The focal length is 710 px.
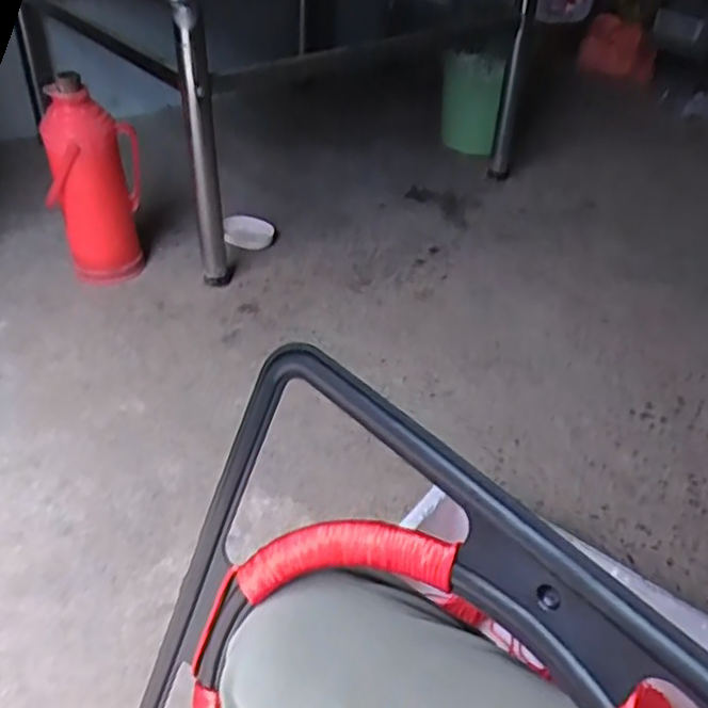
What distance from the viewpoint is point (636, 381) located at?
3.934ft

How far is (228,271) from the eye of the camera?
1.452 m

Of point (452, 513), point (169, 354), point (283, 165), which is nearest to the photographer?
point (452, 513)

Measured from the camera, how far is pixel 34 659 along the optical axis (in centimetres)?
78.9

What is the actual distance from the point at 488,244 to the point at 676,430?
2.023 feet

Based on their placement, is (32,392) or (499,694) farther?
(32,392)

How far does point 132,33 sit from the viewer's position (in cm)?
173.8

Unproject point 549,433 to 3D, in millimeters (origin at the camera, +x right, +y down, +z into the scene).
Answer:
(303, 123, 1096)

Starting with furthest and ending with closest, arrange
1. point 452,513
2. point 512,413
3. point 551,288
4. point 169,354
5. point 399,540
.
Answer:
point 551,288, point 169,354, point 512,413, point 452,513, point 399,540

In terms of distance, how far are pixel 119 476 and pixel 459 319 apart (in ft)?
2.214

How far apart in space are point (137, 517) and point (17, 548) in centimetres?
14.8

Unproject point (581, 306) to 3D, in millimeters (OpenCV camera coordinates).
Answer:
(439, -92, 1365)

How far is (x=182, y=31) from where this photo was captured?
3.730 feet

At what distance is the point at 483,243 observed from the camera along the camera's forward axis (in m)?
1.571

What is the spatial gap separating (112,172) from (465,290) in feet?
2.347

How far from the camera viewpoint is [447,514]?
2.586 ft

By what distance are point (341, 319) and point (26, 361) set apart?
1.805 feet

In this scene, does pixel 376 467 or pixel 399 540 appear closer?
pixel 399 540

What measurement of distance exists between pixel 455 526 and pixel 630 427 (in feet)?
1.555

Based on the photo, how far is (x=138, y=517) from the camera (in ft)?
3.112

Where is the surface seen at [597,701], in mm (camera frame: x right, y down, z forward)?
(81, 115, 234)

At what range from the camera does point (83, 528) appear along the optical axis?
0.939m

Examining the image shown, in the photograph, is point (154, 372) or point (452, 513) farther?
point (154, 372)
